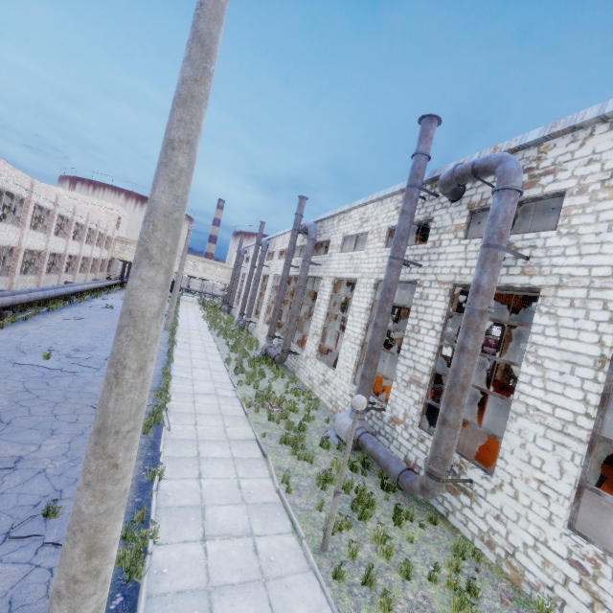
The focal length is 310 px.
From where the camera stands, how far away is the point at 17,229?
69.4 ft

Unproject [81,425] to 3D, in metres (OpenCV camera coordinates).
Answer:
(-6.72, 3.57, 9.17)

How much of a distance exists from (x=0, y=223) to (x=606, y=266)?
28835 mm

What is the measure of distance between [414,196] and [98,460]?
39.3 feet

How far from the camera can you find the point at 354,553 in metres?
6.53

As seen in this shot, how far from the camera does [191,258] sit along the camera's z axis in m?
53.0

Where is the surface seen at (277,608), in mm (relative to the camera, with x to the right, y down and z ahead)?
(-496, 5126, 5199)

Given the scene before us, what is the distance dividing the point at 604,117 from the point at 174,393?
53.2 feet

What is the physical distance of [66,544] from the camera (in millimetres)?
2900

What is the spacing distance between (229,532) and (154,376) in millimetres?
9815

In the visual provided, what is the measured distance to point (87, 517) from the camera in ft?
9.43

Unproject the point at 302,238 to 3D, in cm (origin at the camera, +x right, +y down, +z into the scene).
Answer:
(-36, -570, 2553)

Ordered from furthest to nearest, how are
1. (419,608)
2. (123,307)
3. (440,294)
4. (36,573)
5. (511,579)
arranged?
1. (440,294)
2. (511,579)
3. (419,608)
4. (36,573)
5. (123,307)

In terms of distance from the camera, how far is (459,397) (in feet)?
26.3

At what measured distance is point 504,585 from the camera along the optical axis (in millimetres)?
6898

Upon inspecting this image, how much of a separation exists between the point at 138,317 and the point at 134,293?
0.22 metres

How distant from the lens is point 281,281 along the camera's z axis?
24234 mm

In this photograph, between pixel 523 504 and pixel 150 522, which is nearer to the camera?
pixel 150 522

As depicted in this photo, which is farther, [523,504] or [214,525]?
[523,504]

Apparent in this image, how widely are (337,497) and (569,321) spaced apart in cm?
664

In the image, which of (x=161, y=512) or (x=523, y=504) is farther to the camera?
(x=523, y=504)

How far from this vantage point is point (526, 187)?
875 cm

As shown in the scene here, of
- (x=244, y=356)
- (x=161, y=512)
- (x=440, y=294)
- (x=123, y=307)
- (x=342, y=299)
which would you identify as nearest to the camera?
(x=123, y=307)
